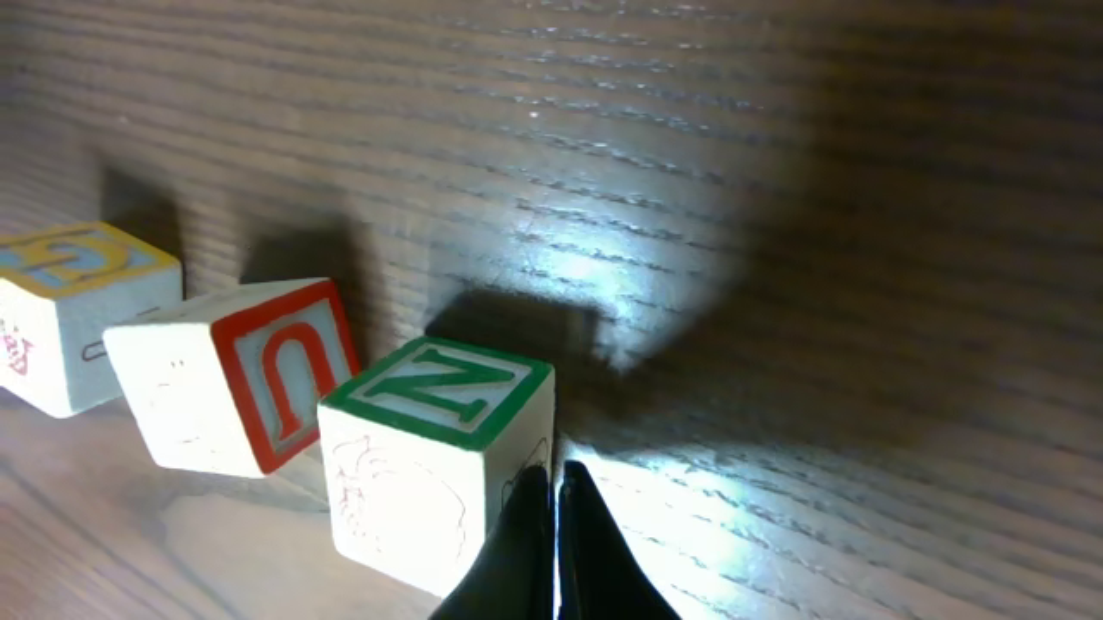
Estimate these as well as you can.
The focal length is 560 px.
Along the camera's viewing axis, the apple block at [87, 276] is 5 inches out.
